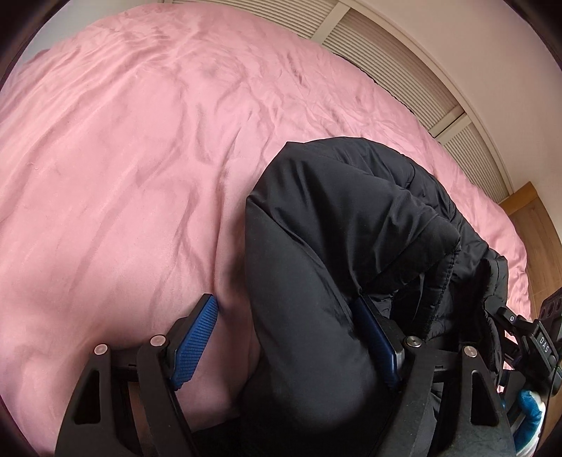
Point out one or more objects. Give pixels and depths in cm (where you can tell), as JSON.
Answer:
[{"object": "pink bed", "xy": [141, 158], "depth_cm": 11.2}, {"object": "black puffer jacket", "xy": [337, 239], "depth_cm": 9.9}, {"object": "wooden floor", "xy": [541, 225]}]

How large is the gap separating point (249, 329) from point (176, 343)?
4.4 centimetres

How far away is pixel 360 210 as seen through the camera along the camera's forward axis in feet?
0.316

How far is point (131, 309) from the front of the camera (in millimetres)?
80

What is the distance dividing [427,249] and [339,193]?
0.165ft

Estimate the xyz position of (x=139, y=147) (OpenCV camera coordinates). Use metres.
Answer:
(-0.098, -0.062, 0.114)

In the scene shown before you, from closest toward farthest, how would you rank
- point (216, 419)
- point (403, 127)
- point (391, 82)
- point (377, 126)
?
point (216, 419), point (377, 126), point (403, 127), point (391, 82)

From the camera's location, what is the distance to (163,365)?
2.28 inches

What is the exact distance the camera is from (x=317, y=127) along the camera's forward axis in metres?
0.218

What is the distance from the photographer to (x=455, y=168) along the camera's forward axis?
0.531m

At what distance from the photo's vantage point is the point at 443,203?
0.639 feet

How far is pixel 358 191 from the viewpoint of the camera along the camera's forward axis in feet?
0.322

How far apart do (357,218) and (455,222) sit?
0.200 meters

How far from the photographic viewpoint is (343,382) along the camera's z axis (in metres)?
0.061

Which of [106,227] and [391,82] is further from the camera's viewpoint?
[391,82]

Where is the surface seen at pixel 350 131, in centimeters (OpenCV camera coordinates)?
(9.1, -14.7, 26.3)

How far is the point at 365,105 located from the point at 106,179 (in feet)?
1.498

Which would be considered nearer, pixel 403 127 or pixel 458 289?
pixel 458 289
